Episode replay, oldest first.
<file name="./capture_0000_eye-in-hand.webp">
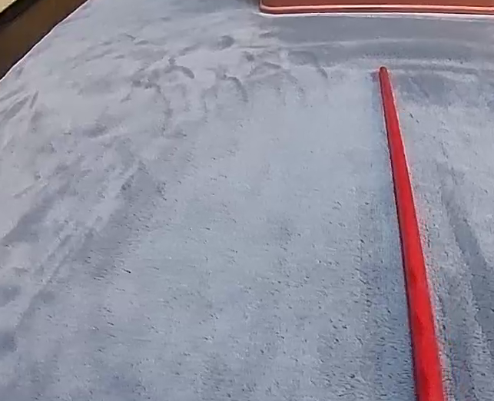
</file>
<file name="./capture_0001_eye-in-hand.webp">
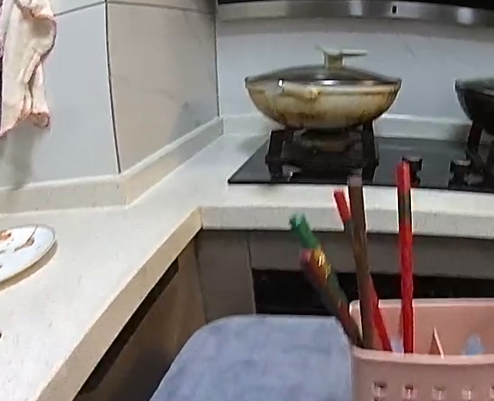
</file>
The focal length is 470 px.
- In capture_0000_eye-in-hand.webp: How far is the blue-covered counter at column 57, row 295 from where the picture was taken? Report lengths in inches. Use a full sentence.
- The distance between the lens and the blue-covered counter at column 57, row 295 is 6.5 inches.
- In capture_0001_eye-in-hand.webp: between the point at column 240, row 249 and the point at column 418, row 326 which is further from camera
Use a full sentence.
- Of the point at column 240, row 249 and the point at column 418, row 326, the one with the larger depth is the point at column 240, row 249.
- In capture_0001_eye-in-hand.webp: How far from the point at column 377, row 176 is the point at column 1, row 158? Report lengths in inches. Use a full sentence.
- In the real scene, the point at column 1, row 158 and the point at column 377, row 176 are separated by 29.1 inches, point to point.
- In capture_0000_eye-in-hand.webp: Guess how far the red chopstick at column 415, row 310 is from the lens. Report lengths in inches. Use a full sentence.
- From where the picture was taken, the red chopstick at column 415, row 310 is about 5.2 inches away.
